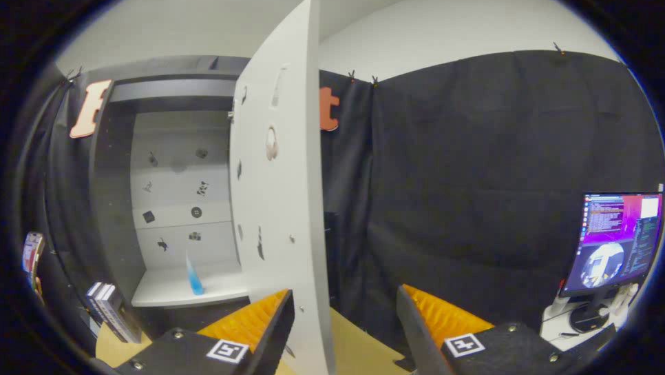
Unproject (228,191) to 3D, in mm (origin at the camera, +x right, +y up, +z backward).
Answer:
(-363, -13, -728)

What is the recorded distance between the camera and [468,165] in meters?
0.827

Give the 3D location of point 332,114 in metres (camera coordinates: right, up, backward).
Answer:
(-0.006, 0.466, -1.191)

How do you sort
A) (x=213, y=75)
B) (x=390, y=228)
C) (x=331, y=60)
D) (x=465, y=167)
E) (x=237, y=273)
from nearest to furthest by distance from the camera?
(x=213, y=75) < (x=237, y=273) < (x=465, y=167) < (x=390, y=228) < (x=331, y=60)

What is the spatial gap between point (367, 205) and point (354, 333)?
0.806 m

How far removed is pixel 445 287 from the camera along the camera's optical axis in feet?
2.873

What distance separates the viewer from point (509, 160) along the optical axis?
0.675m

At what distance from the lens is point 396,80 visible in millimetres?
1150

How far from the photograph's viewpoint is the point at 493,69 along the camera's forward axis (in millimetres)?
672

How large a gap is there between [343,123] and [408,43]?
0.768 metres

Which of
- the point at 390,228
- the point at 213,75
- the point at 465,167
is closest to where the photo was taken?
the point at 213,75

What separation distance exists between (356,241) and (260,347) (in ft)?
4.096

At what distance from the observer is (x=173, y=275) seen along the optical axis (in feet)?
1.721

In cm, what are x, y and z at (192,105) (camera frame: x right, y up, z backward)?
(-44.1, 30.4, -56.7)

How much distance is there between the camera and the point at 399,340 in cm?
107.3

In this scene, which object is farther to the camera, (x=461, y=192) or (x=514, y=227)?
(x=461, y=192)

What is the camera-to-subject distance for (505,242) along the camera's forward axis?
0.672 meters

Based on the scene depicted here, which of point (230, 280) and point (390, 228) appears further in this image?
point (390, 228)

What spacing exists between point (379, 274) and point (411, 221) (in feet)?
1.420

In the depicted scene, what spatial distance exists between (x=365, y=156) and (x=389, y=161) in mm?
165

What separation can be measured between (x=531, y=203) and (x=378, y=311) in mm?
1141

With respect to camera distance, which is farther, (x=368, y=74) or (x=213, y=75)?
(x=368, y=74)

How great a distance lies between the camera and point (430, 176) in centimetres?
98.5
